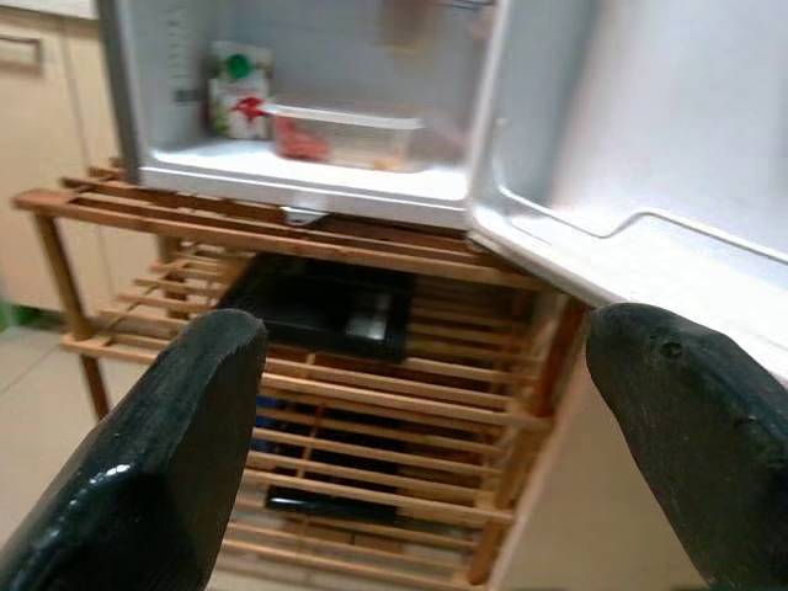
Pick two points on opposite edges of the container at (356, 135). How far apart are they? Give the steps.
Physical span ≈ 15.6 cm
Edges: (275, 127), (411, 141)
Apparent span = √((411 - 275)² + (141 - 127)²) = 137 px
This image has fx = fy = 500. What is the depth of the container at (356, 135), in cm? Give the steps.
Distance = focal length · physical span / apparent span = 500 · 15.6 / 137 = 56.9 cm
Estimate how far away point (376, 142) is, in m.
0.567
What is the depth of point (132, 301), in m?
0.714
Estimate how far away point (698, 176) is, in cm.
29.9
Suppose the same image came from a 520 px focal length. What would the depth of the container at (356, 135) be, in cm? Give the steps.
Distance = focal length · physical span / apparent span = 520 · 15.6 / 137 = 59.2 cm
